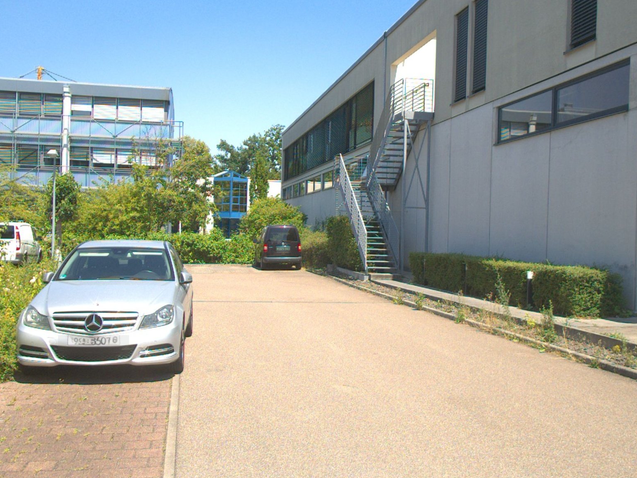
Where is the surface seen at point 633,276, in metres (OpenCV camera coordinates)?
(5.75, 0.65, 12.36)

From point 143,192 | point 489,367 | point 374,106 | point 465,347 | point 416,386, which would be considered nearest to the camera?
point 416,386

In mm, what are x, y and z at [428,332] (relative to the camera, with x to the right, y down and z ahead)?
(1864, 1500, 11328)

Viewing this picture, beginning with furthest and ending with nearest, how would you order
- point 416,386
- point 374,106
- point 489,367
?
point 374,106 → point 489,367 → point 416,386

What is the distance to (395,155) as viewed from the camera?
81.1 ft

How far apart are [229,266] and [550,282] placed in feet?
64.7

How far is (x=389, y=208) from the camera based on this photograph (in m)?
27.0

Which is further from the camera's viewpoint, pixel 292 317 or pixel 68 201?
pixel 68 201

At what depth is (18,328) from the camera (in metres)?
7.50

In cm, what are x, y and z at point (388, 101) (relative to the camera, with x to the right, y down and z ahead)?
(245, -461, 2363)

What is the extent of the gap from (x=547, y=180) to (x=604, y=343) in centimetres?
654

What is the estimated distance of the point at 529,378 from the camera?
306 inches

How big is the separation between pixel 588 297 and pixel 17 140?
37.7m

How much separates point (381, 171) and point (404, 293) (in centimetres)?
894

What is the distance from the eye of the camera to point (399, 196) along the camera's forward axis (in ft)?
84.5

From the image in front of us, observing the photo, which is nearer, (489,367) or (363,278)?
(489,367)

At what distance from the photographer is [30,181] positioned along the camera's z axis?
4098 centimetres

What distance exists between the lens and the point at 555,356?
926cm

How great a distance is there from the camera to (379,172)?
28362mm

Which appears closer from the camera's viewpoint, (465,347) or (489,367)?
(489,367)

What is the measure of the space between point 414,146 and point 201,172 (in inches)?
617

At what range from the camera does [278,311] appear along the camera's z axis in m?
13.8

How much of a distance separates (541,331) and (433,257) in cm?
796
